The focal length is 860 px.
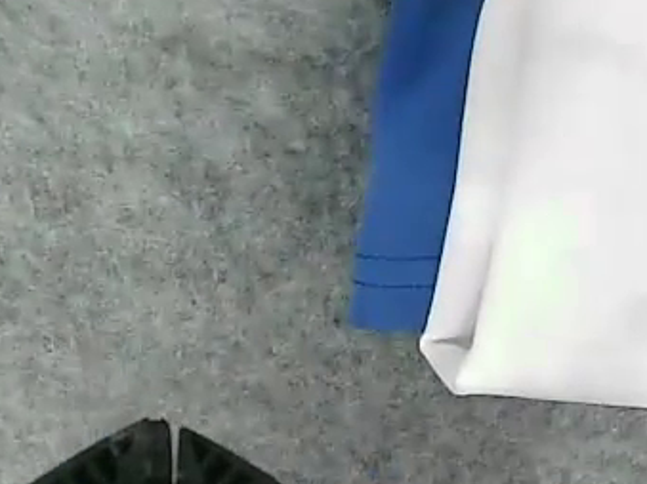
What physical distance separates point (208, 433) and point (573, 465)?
4.09 inches

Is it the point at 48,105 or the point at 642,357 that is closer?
the point at 642,357

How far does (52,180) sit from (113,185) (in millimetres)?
15

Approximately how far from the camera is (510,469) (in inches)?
9.79

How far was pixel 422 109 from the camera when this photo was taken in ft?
0.61

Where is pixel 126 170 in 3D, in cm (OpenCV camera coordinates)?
(-4.9, -1.8, 21.3)

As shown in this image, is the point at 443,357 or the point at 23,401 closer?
the point at 443,357

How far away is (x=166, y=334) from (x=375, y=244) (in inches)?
2.65

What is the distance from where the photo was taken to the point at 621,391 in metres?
0.19

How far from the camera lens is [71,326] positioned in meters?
0.22

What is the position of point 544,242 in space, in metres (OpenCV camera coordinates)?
(0.042, 0.000, 0.172)

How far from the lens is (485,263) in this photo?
17.9 centimetres

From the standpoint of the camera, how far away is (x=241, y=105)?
0.21 m

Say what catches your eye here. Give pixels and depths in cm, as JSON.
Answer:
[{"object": "folded blue shirt", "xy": [441, 100], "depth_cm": 18.3}]

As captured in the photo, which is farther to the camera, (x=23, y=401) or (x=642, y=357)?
(x=23, y=401)

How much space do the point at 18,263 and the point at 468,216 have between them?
0.378ft

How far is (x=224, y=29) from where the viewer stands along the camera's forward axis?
20.5cm

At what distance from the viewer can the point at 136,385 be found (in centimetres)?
23.1
